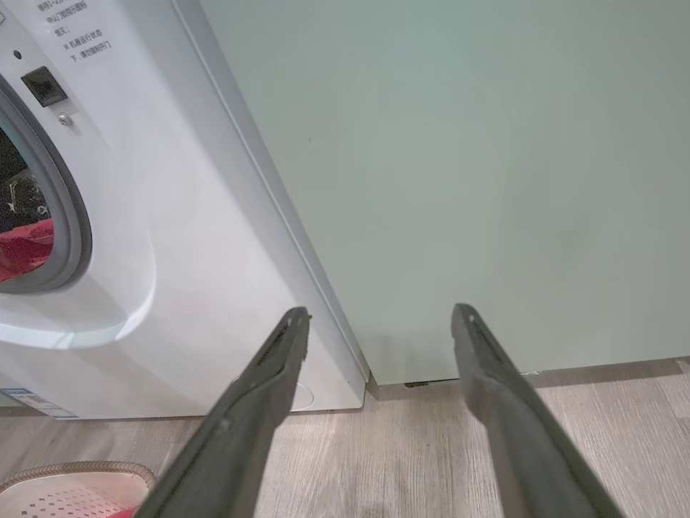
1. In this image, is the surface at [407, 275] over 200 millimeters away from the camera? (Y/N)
Y
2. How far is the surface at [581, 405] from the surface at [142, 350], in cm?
55.6 centimeters
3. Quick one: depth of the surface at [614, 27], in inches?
6.6 inches
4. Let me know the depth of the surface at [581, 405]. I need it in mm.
426 millimeters
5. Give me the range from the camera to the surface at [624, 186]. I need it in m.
0.227 meters
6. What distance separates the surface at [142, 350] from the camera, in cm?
43.8 centimeters
